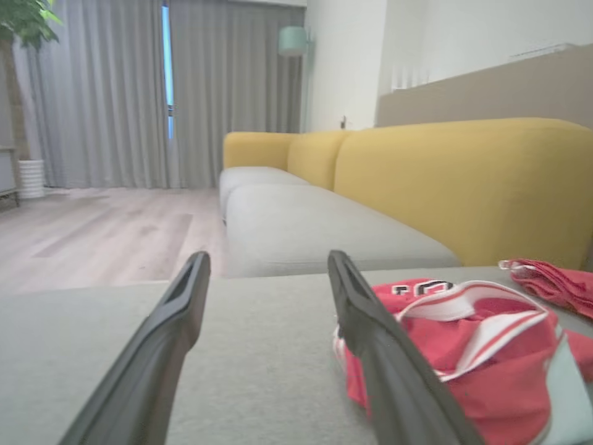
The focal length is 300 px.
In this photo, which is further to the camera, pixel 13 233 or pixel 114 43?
pixel 114 43

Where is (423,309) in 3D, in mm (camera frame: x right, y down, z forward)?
(103, 71, 252)

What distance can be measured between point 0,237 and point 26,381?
2.019 meters

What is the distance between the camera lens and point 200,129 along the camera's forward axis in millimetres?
3500

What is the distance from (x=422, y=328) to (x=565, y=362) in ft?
0.449

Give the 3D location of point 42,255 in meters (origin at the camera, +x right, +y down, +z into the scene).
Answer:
(-1.291, 0.166, 1.398)

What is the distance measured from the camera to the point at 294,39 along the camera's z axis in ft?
9.932

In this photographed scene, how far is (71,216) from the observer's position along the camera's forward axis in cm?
211.0

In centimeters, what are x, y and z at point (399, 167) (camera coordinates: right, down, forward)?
(37.9, -20.3, 116.3)

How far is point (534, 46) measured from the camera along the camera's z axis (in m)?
1.268

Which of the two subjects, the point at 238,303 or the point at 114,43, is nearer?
the point at 238,303

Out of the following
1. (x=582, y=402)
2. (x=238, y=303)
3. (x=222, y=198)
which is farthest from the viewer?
(x=222, y=198)

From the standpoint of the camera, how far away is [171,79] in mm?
3313

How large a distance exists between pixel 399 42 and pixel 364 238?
1.628 m

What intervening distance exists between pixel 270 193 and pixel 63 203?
223.8 cm

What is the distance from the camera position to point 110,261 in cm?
140.3

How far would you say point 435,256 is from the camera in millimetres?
790

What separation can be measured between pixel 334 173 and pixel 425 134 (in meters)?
0.787

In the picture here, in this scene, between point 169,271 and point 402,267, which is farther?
point 169,271

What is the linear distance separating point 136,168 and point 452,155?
3.427 meters

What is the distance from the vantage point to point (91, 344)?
11.57 inches

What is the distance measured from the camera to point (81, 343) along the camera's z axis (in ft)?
0.961

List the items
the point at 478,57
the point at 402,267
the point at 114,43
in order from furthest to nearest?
the point at 114,43, the point at 478,57, the point at 402,267
